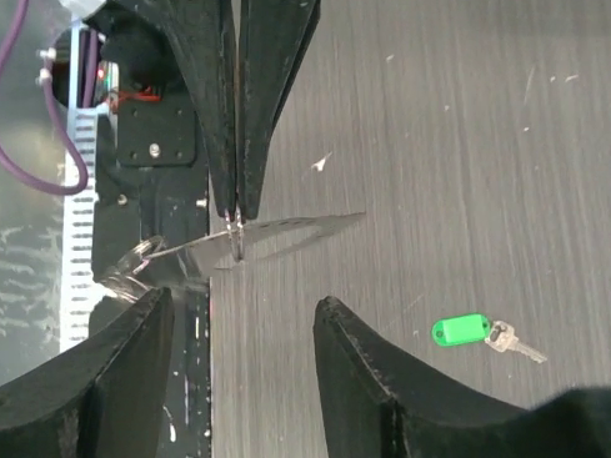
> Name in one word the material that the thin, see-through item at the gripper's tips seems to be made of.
Plastic
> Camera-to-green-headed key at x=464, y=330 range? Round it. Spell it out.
forty-seven centimetres
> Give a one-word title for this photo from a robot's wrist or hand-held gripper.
Workbench
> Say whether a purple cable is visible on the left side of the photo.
Yes, a purple cable loops along the left side.
